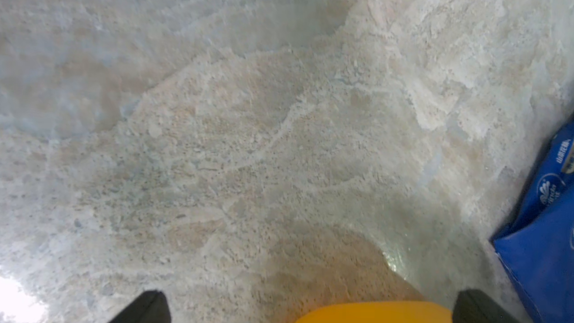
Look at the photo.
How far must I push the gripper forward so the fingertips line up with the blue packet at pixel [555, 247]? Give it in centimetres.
~10.4cm

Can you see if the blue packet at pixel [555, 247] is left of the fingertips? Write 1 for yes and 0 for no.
0

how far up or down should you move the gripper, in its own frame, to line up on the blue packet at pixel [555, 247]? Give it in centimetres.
down: 8.6cm

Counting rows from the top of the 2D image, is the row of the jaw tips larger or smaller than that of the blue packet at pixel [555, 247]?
larger

